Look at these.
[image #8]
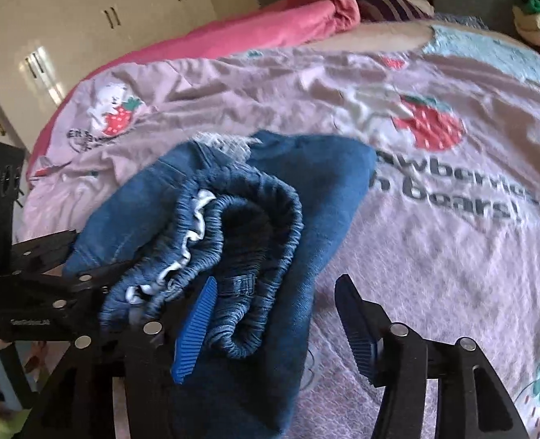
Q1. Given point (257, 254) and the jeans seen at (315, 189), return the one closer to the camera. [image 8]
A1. Looks like point (257, 254).

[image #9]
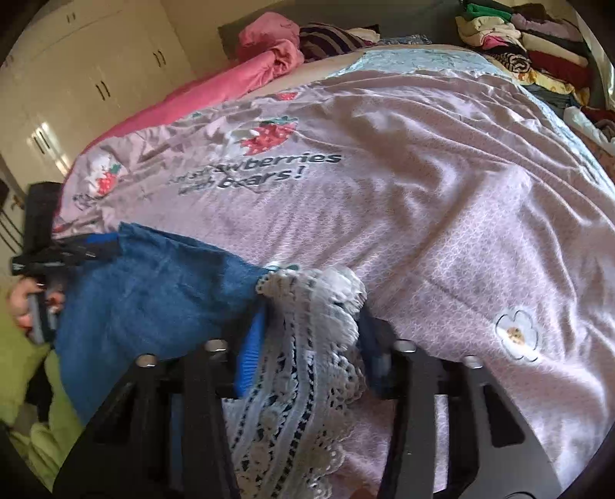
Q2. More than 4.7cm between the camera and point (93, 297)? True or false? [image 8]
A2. True.

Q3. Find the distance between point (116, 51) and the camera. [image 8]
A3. The depth is 147cm.

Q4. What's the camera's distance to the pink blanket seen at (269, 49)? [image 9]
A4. 80cm or so.

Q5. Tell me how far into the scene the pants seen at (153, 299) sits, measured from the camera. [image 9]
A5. Approximately 15cm.

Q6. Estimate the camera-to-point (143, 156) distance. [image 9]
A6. The depth is 51cm.

